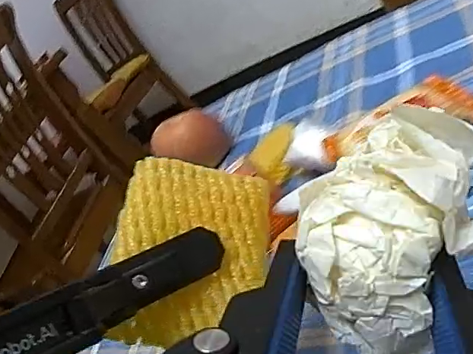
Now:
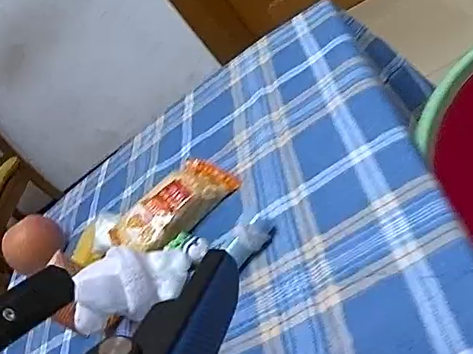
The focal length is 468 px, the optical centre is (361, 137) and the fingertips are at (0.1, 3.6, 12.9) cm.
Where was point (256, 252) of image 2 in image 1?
out of view
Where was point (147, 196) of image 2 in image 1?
[380, 108]
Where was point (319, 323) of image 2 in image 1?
out of view
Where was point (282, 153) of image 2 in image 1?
out of view
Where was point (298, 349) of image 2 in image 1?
out of view
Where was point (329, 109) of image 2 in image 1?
out of view
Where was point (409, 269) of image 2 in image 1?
out of view
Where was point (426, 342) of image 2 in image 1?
out of view
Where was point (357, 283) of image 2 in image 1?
out of view
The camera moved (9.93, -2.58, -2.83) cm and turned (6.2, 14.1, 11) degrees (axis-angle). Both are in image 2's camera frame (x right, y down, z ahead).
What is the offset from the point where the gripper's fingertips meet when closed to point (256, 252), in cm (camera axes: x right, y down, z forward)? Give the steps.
Match in image 1: out of view, so can't triangulate
Depth ≈ 27.6 cm
Right of the camera ≈ -6.4 cm
Down from the camera ≈ 7.1 cm
Offset = (right, down, depth) − fingertips = (-6.4, 7.1, 27.6) − (0.1, 3.6, 12.9) = (-6.5, 3.5, 14.7) cm
Would closing now pinch that exact spot? no
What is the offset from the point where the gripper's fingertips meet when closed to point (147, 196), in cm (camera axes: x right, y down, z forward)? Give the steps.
Match in image 1: (380, 108)
Lens distortion: too large to triangulate
Depth ≈ 32.1 cm
Right of the camera ≈ -15.9 cm
Down from the camera ≈ 4.4 cm
Offset = (right, down, depth) − fingertips = (-15.9, 4.4, 32.1) − (0.1, 3.6, 12.9) = (-16.0, 0.8, 19.2) cm
Would closing now pinch that exact spot? no
